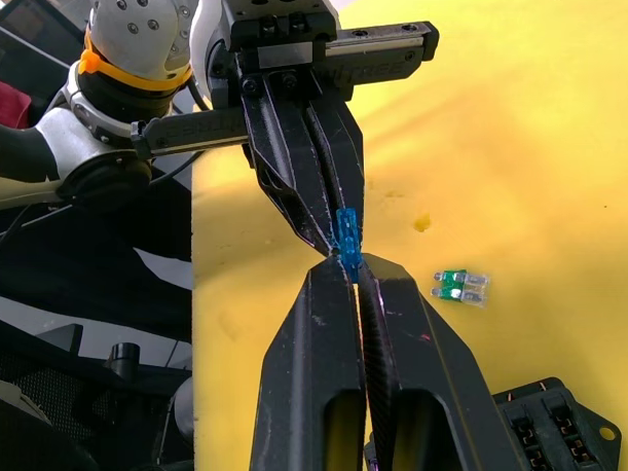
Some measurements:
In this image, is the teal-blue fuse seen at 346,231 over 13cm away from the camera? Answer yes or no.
No.

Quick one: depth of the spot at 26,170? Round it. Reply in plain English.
Relative to the camera, the spot at 26,170 sits at a depth of 25cm.

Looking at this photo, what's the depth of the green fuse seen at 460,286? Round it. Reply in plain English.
Seen from the camera, the green fuse seen at 460,286 lies at a depth of 22cm.

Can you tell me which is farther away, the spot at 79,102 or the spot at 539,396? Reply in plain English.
Of the spot at 79,102 and the spot at 539,396, the one sitting further away is the spot at 79,102.

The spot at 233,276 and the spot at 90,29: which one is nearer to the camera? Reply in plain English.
The spot at 233,276 and the spot at 90,29 differ in depth, and the closer of them is the spot at 90,29.

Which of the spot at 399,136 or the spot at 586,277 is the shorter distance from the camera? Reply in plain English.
Out of the spot at 399,136 and the spot at 586,277, closest to the camera is the spot at 586,277.

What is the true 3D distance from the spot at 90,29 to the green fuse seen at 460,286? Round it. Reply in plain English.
A straight line from the spot at 90,29 to the green fuse seen at 460,286 would be 25cm long.

